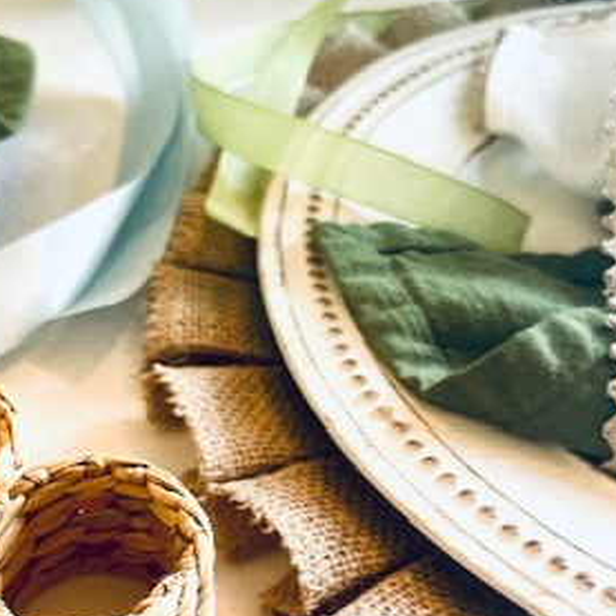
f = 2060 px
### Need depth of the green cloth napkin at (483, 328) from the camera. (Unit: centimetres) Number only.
45.3

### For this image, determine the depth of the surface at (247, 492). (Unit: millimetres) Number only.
434

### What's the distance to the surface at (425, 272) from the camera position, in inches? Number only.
18.5

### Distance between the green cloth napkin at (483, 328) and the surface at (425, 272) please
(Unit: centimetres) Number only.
2.4

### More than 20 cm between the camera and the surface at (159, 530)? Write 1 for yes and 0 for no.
1

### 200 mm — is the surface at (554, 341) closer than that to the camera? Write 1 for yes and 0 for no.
0

